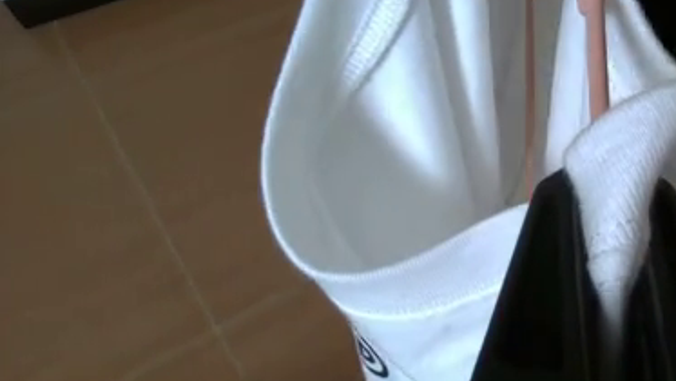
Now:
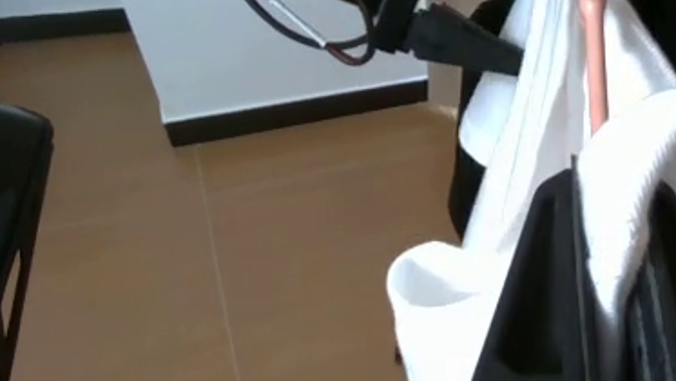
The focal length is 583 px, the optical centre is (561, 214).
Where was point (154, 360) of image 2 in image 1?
[88, 270]
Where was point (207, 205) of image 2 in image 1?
[92, 94]
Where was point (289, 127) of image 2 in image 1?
out of view
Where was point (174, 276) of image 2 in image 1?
[80, 179]
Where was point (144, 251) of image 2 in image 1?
[34, 156]
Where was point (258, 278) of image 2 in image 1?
[176, 166]
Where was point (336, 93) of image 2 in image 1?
out of view
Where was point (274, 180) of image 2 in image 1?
[162, 53]
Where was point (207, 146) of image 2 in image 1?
[67, 22]
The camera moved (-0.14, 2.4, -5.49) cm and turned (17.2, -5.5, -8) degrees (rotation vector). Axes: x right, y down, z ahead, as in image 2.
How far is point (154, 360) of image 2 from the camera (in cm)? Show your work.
Match in image 1: (88, 270)
Lens distortion: too large to triangulate
Depth by eye ≈ 124.9 cm
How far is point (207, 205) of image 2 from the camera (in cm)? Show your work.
Match in image 1: (92, 94)
Lens distortion: too large to triangulate
Depth by eye ≈ 159.2 cm
